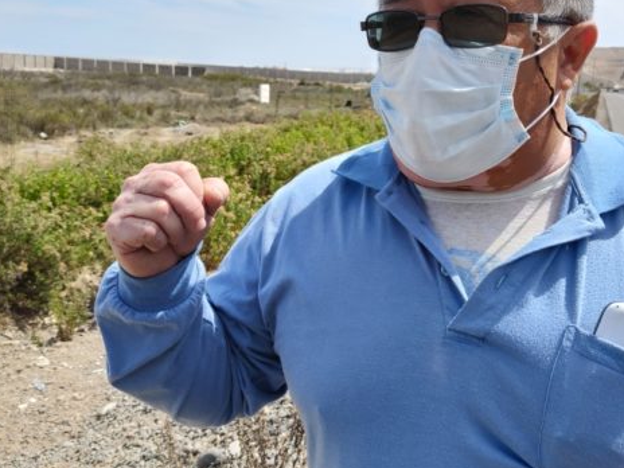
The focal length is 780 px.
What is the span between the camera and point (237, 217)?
8.30 metres

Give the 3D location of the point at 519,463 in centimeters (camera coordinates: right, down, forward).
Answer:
(37, 41, 136)

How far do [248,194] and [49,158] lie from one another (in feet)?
34.1

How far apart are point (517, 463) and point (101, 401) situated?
14.4ft

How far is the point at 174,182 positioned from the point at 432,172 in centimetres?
55

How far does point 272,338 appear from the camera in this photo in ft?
5.72

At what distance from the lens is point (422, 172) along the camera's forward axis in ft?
5.44

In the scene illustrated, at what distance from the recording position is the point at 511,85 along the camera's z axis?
1.73 meters

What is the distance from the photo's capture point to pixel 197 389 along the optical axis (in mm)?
1652

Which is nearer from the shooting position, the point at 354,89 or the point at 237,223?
the point at 237,223

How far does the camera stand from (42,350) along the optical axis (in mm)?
6304

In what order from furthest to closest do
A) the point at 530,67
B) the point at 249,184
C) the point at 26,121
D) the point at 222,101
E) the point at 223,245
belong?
the point at 222,101
the point at 26,121
the point at 249,184
the point at 223,245
the point at 530,67

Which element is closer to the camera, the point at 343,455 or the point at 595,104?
the point at 343,455

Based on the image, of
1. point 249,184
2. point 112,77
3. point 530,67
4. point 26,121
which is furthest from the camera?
point 112,77

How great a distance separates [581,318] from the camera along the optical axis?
4.52 feet

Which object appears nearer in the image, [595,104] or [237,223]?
[237,223]

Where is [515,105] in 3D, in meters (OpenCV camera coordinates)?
(0.45, -0.29, 1.71)

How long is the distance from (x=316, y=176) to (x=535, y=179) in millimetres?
484

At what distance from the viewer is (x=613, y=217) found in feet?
4.86

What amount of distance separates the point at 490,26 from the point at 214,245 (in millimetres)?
6266

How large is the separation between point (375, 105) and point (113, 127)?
25765 millimetres

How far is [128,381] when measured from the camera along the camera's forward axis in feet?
5.29

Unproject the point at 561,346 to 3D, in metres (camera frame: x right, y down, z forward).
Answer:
(0.44, 0.20, 1.36)
